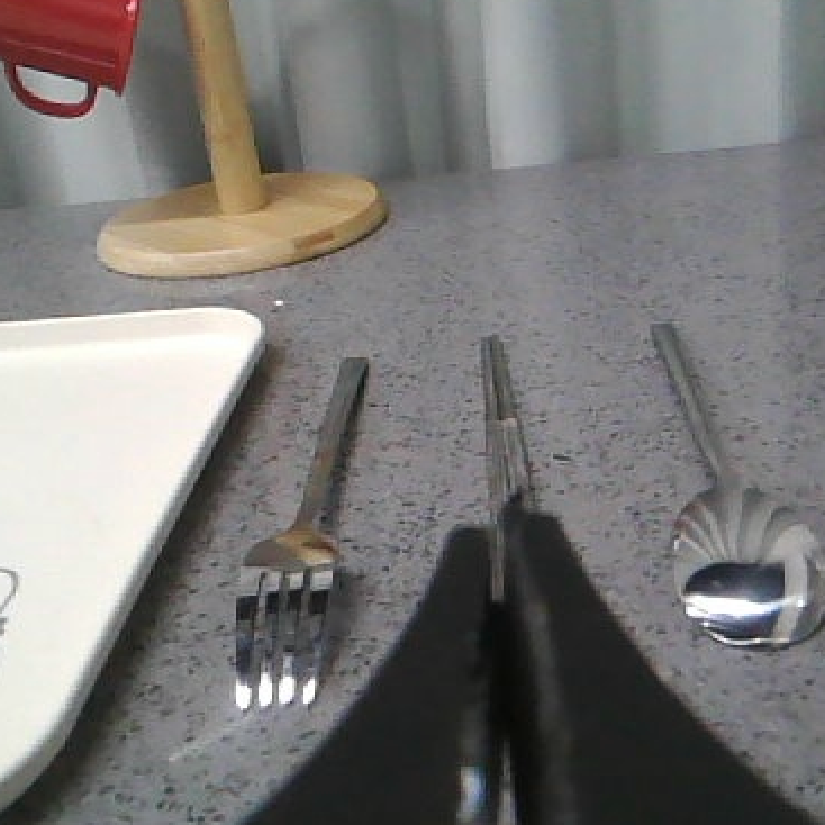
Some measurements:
Prompt: how far till the fingertips are even with the spoon
Response: 5.1 inches

Prompt: how far till the fingertips are even with the fork handle near column 354, row 369
Response: 10.9 inches

Prompt: How far sideways must you move the gripper to be aligned with the spoon?
Response: Right 2.3 inches

